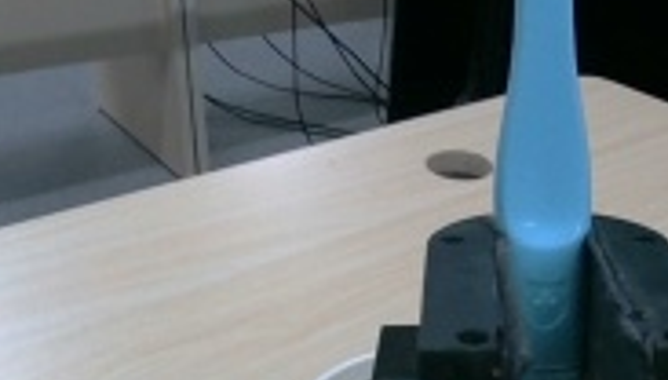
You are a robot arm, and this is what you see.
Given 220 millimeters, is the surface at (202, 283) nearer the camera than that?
no
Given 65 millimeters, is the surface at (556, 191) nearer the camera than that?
no
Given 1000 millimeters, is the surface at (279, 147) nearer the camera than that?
no
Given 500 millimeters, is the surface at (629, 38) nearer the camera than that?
no
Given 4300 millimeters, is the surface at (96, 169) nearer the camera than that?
yes
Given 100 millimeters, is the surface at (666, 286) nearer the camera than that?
yes
